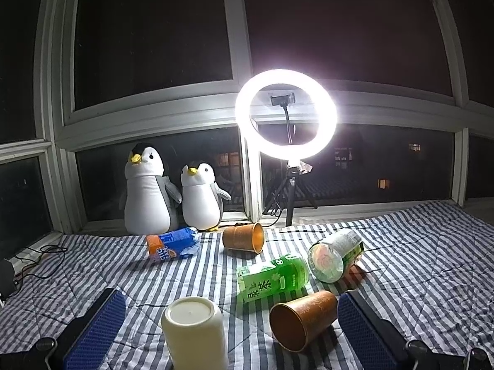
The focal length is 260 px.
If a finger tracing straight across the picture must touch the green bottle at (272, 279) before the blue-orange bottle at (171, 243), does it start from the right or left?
right
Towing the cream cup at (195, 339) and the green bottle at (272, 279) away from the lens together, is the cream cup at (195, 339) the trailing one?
yes
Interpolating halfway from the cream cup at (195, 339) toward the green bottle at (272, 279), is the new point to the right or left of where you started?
right
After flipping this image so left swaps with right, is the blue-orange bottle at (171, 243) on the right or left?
right
